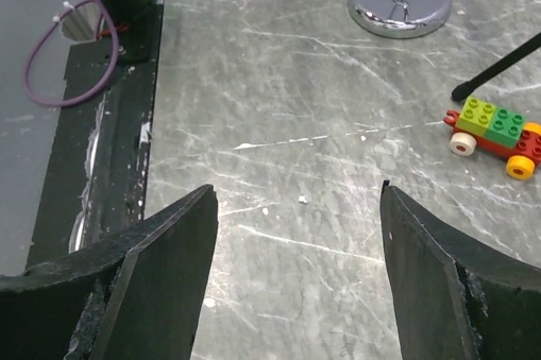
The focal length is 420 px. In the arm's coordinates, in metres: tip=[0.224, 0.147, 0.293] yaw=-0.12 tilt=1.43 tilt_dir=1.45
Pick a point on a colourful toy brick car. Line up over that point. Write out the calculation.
Colourful toy brick car: pixel (485, 125)
Going straight down, the gripper lands at: (316, 325)
Offset right in the image ≈ 0.179 m
Offset up in the image ≈ 0.187 m
Image right, in the arm's axes = (cos(yaw), sin(yaw)) = (cos(-0.12), sin(-0.12)) = (0.993, -0.120)
Image up, in the arm's axes = (-sin(yaw), cos(yaw)) = (0.120, 0.993)
Move = offset right * image right + offset up * image up = 0.179 * (0.993, -0.120) + 0.187 * (0.120, 0.993) = (0.200, 0.164) m
Target = tip + move = (0.224, 0.147) + (0.200, 0.164) = (0.424, 0.311) m
Length of the move = sqrt(0.200^2 + 0.164^2) = 0.259 m
Lined up already (within 0.02 m)? 0.259 >= 0.02, so no
